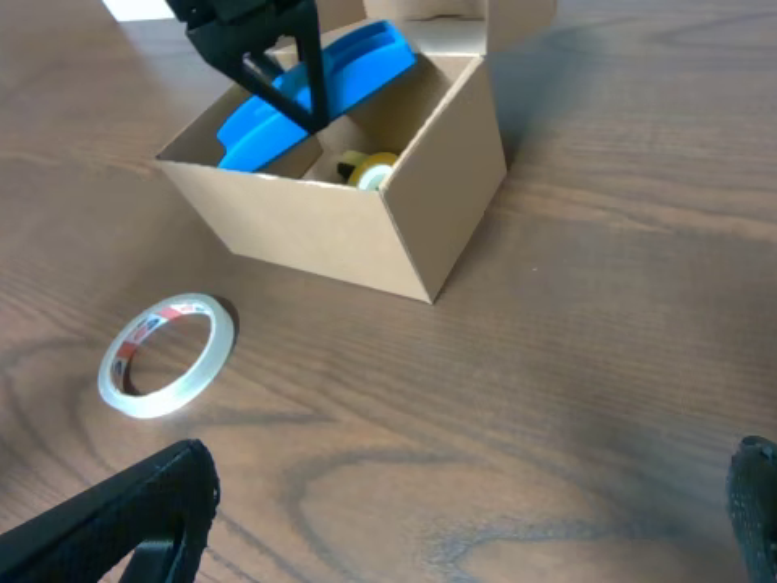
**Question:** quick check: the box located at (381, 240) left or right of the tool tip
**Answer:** left

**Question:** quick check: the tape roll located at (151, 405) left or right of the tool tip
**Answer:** left

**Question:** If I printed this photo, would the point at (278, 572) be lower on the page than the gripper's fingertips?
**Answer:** yes

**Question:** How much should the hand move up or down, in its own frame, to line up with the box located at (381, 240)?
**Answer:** down: 3.2 cm

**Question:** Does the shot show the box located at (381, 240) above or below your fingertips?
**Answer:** above

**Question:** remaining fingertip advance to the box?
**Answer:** roughly 22.3 cm

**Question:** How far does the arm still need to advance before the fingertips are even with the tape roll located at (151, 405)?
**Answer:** roughly 20.7 cm

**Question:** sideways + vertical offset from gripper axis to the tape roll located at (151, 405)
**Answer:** left: 21.0 cm, then down: 14.1 cm

